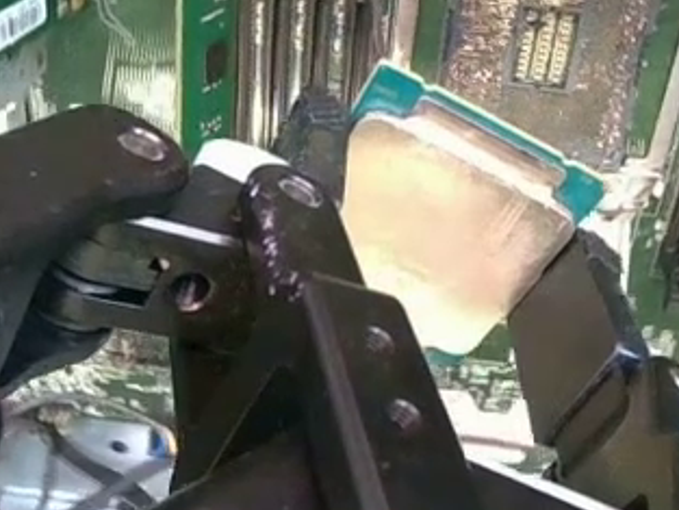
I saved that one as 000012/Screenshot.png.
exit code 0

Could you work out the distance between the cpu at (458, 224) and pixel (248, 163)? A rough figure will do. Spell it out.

Four centimetres.

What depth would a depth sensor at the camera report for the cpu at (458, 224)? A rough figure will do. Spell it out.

Fourteen centimetres.

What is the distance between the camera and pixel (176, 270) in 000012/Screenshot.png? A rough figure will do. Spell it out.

Eleven centimetres.

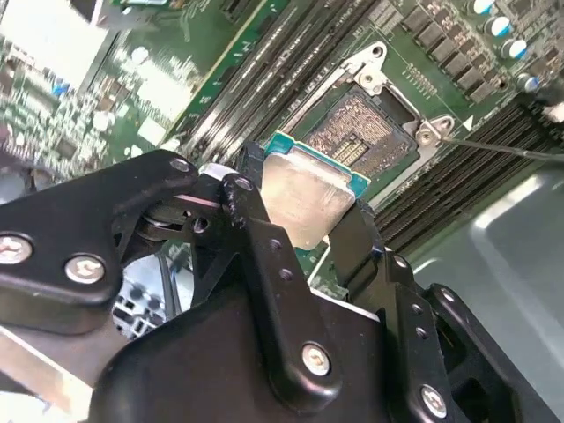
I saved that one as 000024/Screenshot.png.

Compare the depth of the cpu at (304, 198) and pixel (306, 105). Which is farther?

Pixel (306, 105).

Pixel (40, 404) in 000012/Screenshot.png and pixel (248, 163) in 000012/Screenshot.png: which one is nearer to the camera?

Pixel (248, 163) in 000012/Screenshot.png.

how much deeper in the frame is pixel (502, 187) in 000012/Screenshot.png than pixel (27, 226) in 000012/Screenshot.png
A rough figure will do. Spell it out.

Six centimetres.

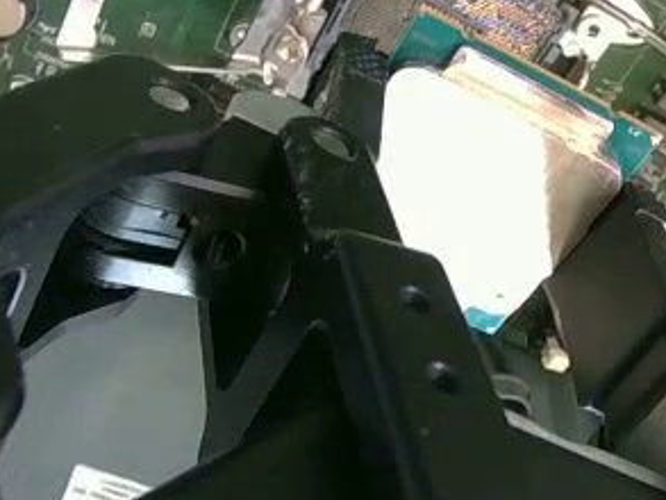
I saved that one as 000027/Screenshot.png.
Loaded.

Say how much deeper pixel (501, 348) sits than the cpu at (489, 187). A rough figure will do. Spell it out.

Seventeen centimetres.

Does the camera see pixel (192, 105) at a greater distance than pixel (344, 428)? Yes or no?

Yes.

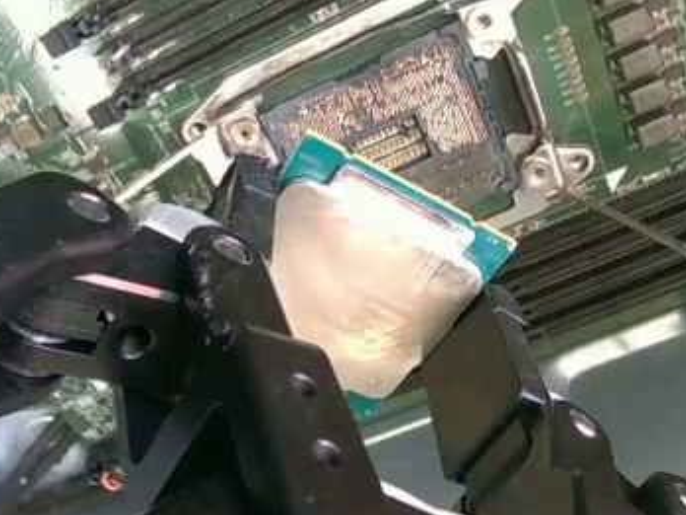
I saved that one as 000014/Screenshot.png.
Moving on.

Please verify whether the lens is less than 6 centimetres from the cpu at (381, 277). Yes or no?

No.

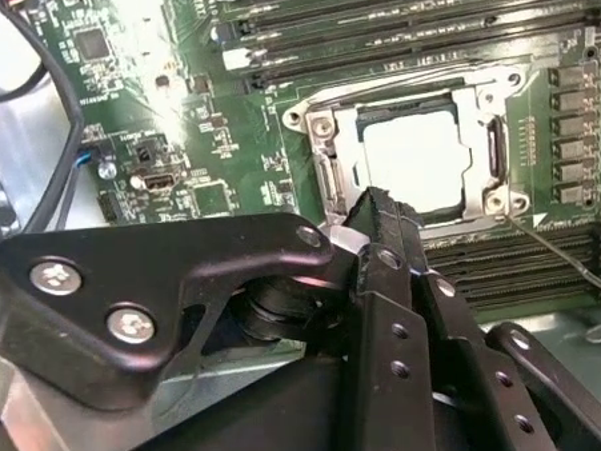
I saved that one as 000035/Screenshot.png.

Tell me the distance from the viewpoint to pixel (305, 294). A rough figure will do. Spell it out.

Eleven centimetres.

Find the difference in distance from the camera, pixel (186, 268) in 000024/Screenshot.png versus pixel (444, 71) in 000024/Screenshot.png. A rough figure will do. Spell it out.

Seven centimetres.

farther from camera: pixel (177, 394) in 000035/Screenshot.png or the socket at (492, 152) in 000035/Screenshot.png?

Pixel (177, 394) in 000035/Screenshot.png.

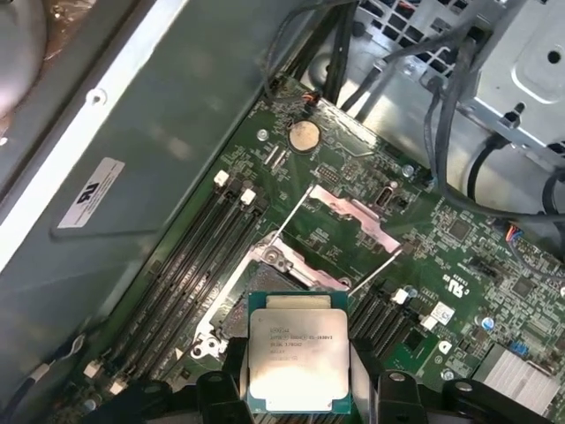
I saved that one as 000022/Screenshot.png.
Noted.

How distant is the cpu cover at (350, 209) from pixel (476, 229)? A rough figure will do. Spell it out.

Nine centimetres.

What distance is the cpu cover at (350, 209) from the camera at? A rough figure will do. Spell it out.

Twenty-four centimetres.

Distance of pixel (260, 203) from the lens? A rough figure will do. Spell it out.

Twenty-two centimetres.

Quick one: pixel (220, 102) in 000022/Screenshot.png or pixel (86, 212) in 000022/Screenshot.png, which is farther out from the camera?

Pixel (220, 102) in 000022/Screenshot.png.

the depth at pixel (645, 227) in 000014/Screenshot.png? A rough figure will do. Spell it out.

Twenty-four centimetres.

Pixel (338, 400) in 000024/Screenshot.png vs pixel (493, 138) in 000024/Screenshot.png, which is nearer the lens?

Pixel (338, 400) in 000024/Screenshot.png.

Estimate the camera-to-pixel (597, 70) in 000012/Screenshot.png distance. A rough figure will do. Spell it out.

Twenty-one centimetres.

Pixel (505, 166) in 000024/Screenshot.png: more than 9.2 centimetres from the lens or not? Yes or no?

Yes.

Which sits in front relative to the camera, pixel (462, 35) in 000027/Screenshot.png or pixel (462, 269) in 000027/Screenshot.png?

Pixel (462, 35) in 000027/Screenshot.png.

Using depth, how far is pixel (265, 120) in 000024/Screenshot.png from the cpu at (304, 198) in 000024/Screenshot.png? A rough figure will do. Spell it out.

Seven centimetres.

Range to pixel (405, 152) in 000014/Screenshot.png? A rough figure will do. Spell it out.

Twenty-three centimetres.

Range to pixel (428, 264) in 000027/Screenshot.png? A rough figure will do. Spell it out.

Nine centimetres.

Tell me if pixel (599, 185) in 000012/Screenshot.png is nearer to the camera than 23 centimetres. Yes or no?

Yes.

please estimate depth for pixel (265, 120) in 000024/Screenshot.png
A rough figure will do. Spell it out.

Twenty centimetres.

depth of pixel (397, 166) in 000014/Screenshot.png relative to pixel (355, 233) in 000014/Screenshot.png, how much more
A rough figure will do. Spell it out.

Nine centimetres.

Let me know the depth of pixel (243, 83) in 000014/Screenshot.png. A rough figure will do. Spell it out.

Twenty-two centimetres.

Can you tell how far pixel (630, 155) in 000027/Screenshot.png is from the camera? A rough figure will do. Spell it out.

Fourteen centimetres.

